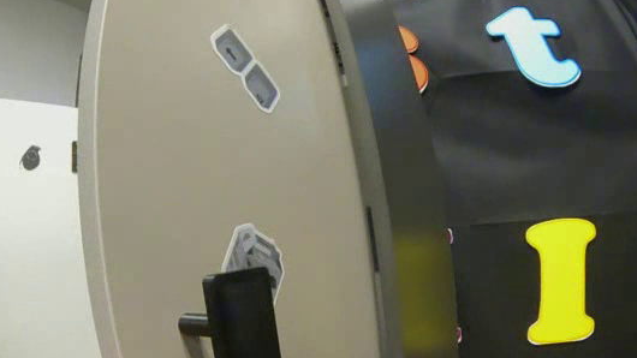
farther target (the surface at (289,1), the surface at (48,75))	The surface at (48,75)
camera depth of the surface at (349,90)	305 millimetres
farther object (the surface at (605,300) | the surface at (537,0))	The surface at (537,0)
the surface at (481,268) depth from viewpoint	705 millimetres
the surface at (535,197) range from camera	692 millimetres
